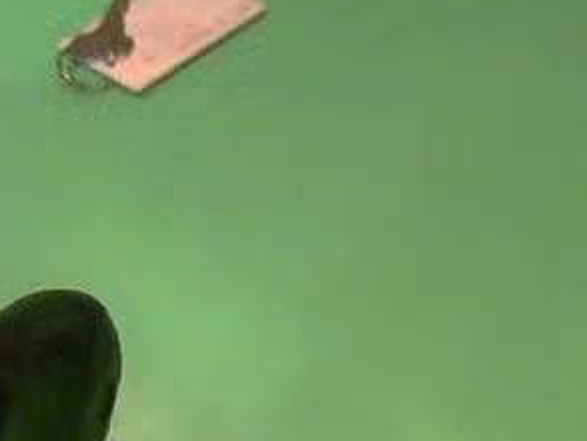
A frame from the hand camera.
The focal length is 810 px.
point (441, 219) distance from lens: 277 mm
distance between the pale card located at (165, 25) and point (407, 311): 171 mm
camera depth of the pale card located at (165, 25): 346 mm
